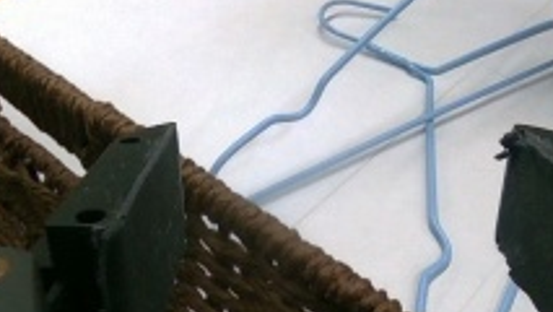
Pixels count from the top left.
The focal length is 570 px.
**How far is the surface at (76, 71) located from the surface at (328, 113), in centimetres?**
16.4

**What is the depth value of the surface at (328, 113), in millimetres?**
357

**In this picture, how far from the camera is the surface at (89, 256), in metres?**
0.077

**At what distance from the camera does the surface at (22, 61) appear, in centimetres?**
19.8

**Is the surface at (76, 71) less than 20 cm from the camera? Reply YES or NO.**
NO

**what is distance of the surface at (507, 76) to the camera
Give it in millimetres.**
392

